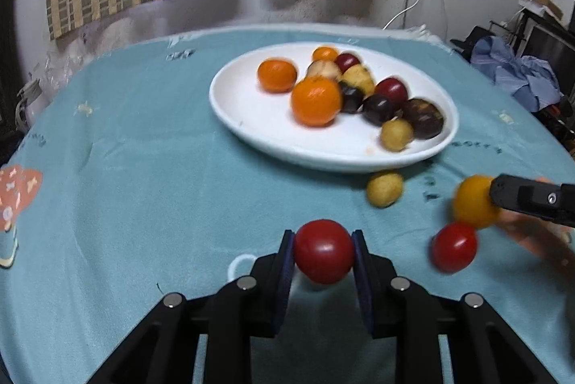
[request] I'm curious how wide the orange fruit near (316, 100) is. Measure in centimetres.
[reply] 4.4 centimetres
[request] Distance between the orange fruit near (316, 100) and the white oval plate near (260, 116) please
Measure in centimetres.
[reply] 6.0 centimetres
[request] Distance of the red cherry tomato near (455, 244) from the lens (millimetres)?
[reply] 129 millimetres
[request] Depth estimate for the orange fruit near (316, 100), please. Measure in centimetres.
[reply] 20.1 centimetres
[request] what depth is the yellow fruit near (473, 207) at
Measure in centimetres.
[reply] 13.4 centimetres
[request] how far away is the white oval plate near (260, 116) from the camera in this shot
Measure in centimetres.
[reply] 22.7 centimetres
